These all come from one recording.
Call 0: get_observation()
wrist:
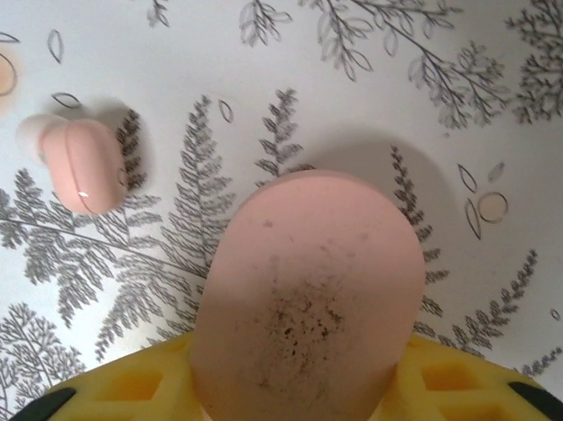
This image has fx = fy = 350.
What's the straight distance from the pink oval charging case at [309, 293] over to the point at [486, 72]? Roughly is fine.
~0.06 m

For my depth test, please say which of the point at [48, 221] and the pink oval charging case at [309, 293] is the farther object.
the point at [48, 221]

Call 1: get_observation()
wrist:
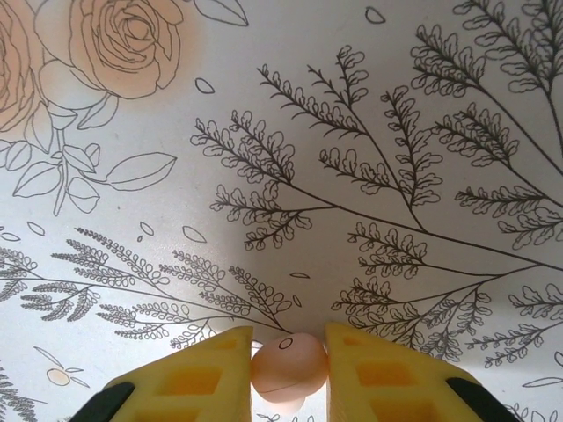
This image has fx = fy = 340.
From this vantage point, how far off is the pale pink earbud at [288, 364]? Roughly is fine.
~0.08 m

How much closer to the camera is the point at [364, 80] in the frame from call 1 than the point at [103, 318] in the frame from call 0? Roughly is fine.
0.03 m

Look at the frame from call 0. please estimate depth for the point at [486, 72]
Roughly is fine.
~0.08 m

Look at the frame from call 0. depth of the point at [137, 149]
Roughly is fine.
~0.09 m

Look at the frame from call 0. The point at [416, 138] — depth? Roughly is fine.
~0.08 m

